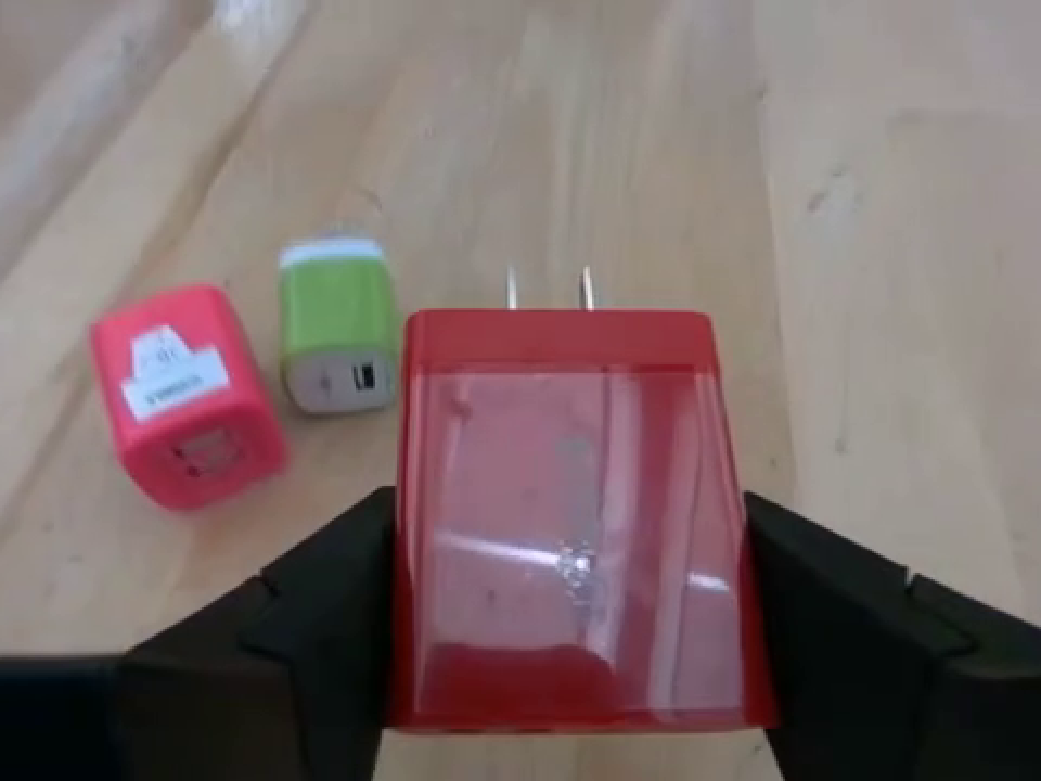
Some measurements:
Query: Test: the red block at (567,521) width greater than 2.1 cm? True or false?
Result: True
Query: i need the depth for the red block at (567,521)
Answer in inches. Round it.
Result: 3
